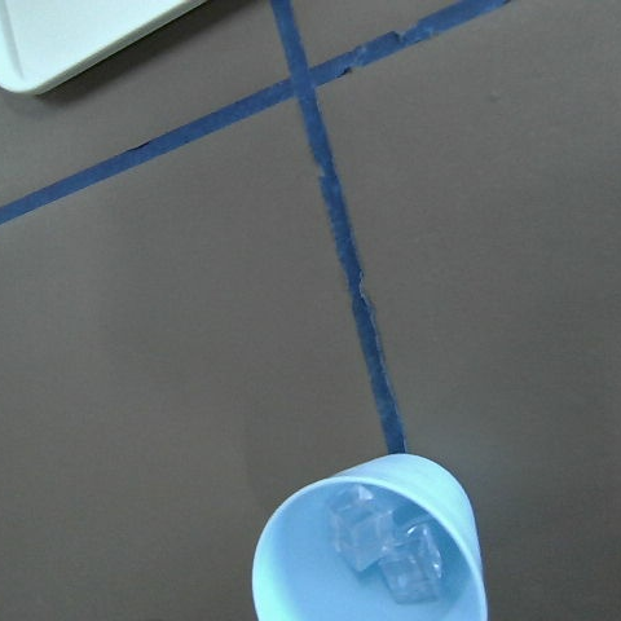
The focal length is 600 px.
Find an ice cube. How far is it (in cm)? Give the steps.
Location: (413, 566)
Edge pixels: (383, 575), (440, 555)
Size in pixels = √((440 - 383)² + (575 - 555)²) = 60 px
Physical size ≈ 2.6 cm
Depth = focal length · physical size / size in pixels = 600 · 2.6 / 60 = 26.0 cm
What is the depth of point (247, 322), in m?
0.300
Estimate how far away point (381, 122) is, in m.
0.276
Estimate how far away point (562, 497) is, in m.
0.248
